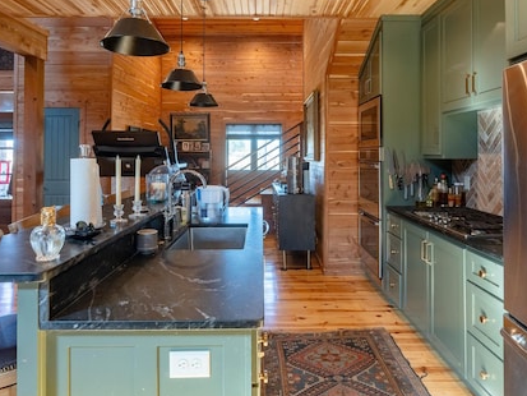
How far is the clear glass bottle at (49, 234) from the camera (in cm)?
126.1
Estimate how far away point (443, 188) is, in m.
3.426
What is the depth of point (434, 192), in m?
3.441
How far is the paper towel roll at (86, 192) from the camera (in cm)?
167.5
